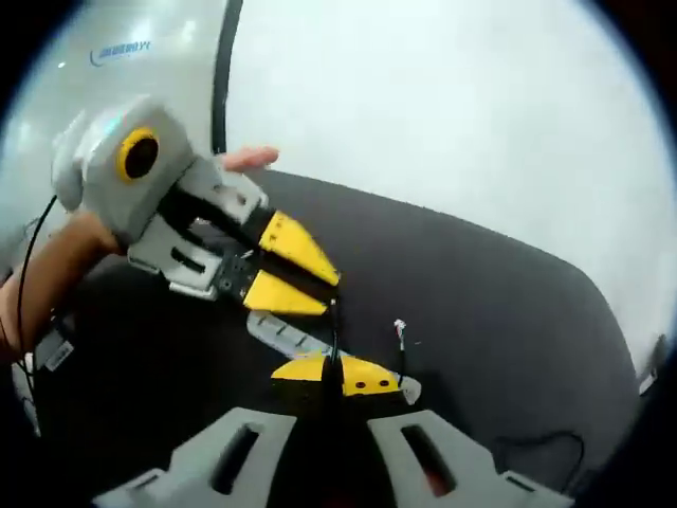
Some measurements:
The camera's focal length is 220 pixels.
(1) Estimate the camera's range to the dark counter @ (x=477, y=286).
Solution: ~21.6 centimeters
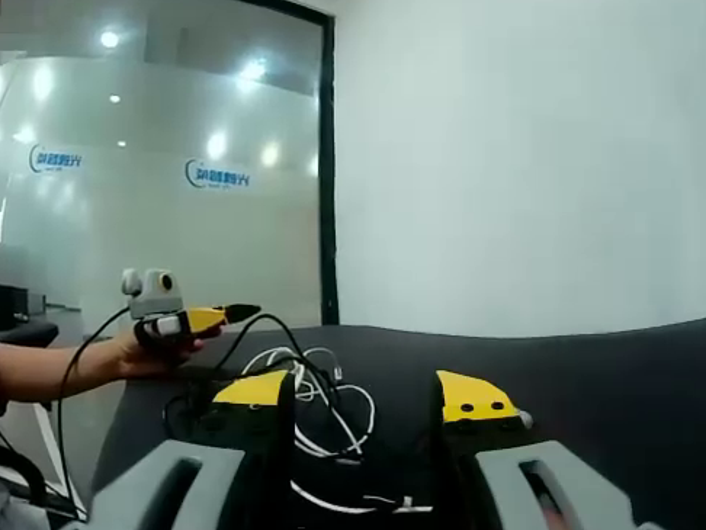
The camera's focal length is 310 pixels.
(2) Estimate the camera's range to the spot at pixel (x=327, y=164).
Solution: ~122.9 centimeters
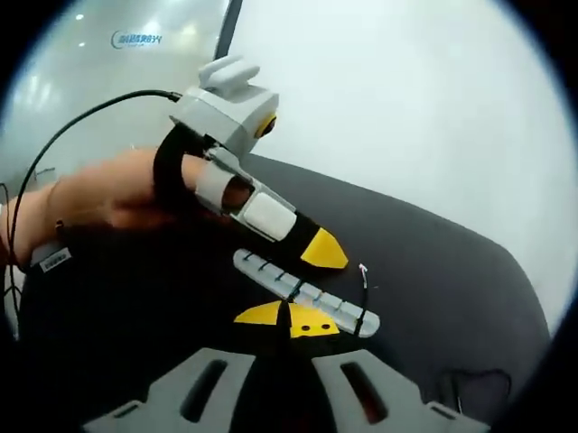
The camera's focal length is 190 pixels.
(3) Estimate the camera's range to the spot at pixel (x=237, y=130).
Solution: ~10.8 centimeters
